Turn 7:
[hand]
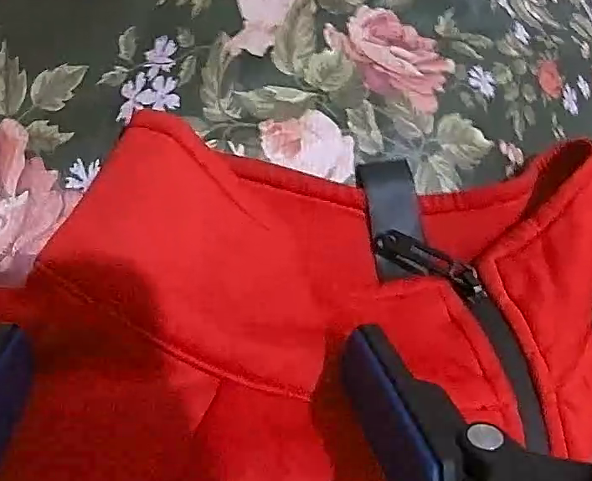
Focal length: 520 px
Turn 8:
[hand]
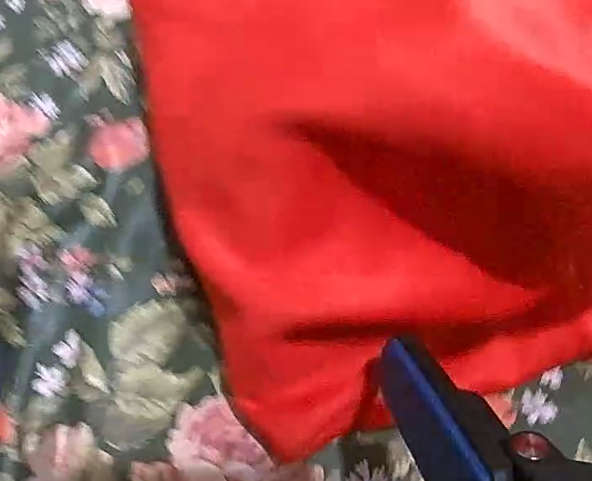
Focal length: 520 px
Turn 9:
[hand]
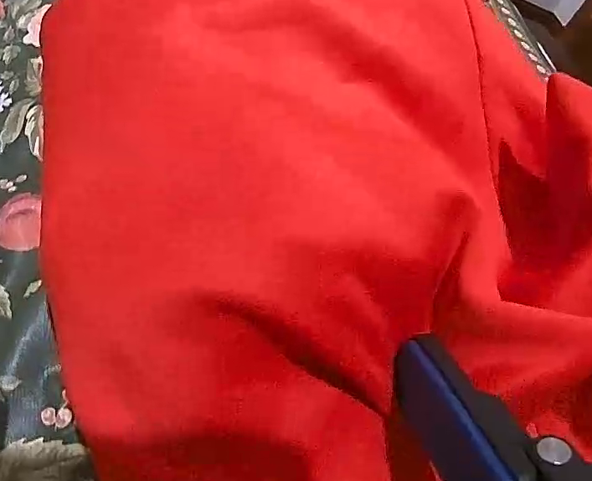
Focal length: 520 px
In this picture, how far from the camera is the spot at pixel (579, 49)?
About 182.7 centimeters

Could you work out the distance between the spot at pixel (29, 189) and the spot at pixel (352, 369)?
About 14.7 centimeters

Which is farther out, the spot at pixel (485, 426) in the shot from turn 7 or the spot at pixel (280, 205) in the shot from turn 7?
The spot at pixel (280, 205) in the shot from turn 7

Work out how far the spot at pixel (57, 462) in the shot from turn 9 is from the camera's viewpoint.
About 12.7 centimeters

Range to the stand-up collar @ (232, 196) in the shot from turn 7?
About 13.4 centimeters

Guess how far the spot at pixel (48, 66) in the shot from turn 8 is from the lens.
About 25.2 centimeters

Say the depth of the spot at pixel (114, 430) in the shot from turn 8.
About 15.4 centimeters

